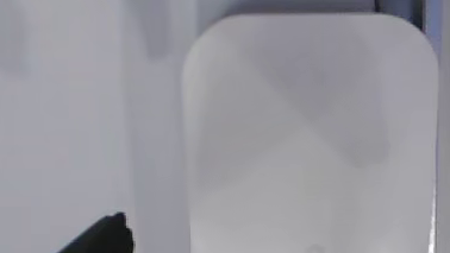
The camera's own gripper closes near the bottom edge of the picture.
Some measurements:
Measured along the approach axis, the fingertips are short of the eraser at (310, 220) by 0.026 meters.
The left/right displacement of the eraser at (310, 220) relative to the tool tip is 0.004 meters right.
